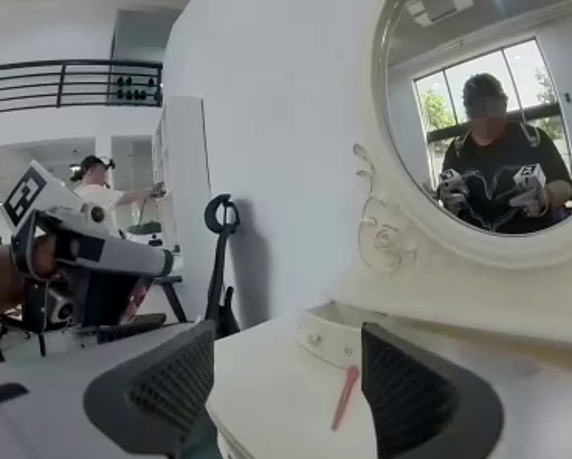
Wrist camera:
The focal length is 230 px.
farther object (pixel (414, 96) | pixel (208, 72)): pixel (208, 72)
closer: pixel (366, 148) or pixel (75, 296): pixel (75, 296)
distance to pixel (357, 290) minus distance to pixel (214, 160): -938 millimetres
